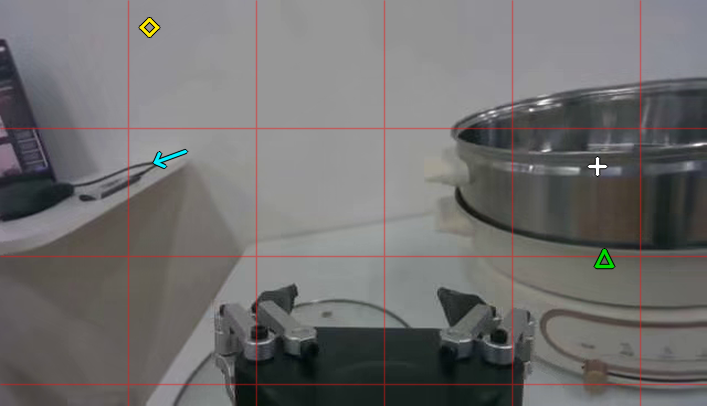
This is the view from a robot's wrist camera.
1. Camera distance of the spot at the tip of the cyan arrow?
Approximately 25.8 inches.
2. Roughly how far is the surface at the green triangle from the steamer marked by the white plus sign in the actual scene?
Around 2.8 inches.
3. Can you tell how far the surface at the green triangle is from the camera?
It's about 10.5 inches away.
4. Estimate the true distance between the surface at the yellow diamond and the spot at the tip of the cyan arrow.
It comes to 9.2 inches.
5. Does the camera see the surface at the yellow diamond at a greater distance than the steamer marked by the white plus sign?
Yep.
